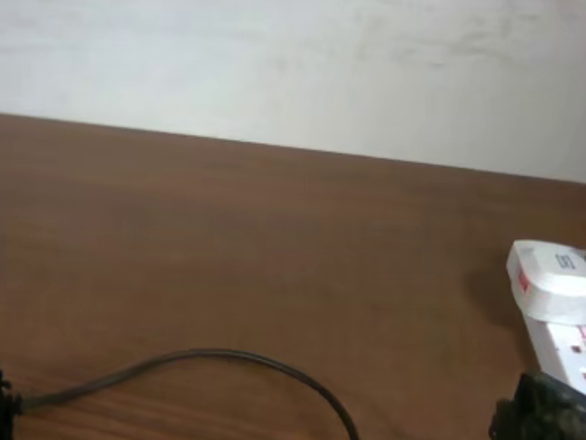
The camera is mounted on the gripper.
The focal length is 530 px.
the surface at 331,224 range from camera (centimetres) = 49.1
point-to-point distance the surface at 321,181–the surface at 383,26 (centimetres) = 17.5
the surface at 241,294 distance from the surface at 272,432 (centimetres) = 12.0
3D distance between the surface at 75,131 and the surface at 331,224 (centimetres) = 34.7
distance from camera to the surface at 321,181 (centimetres) = 56.2
measured depth of the surface at 241,294 (centimetres) = 39.3
the surface at 272,432 z distance from camera (centimetres) = 29.3
